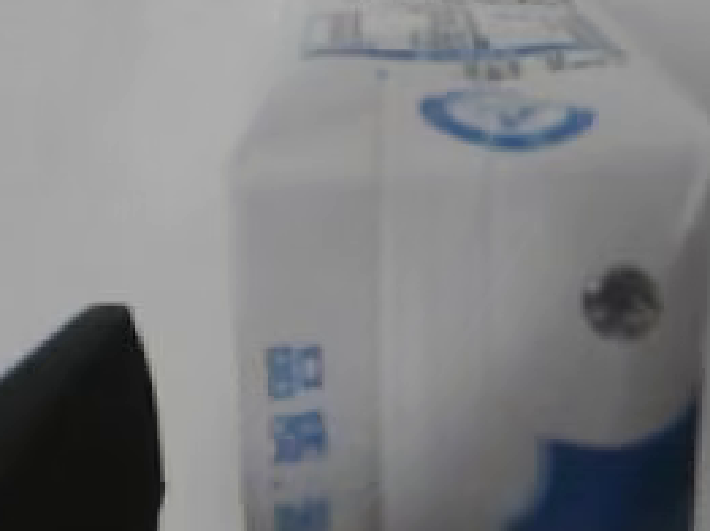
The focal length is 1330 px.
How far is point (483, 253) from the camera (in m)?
0.095
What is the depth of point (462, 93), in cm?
10.1
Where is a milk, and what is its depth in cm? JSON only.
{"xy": [451, 209], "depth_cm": 9.5}
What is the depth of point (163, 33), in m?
0.196
